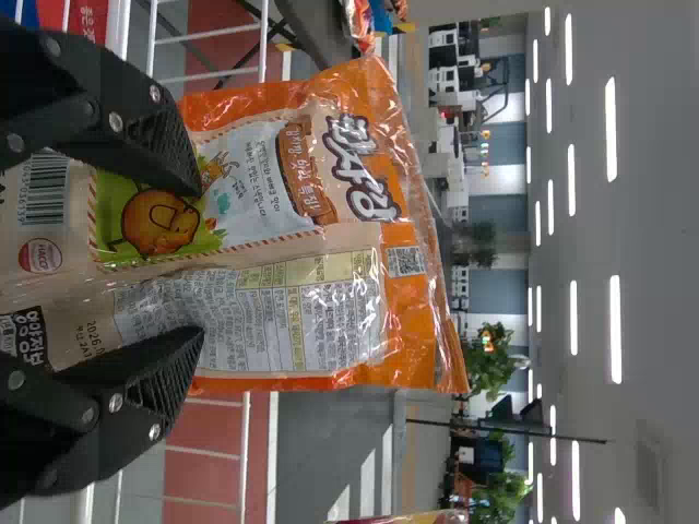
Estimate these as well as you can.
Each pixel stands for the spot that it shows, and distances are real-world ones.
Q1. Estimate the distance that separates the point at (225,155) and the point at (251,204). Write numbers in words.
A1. one inch

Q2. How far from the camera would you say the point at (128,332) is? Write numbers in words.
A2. six inches

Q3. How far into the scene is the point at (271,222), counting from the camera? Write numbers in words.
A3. six inches

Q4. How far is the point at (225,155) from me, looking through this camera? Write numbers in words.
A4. six inches

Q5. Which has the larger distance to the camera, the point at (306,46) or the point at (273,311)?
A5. the point at (306,46)

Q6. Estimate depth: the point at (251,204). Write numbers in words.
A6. six inches

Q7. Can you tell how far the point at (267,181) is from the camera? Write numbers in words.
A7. six inches

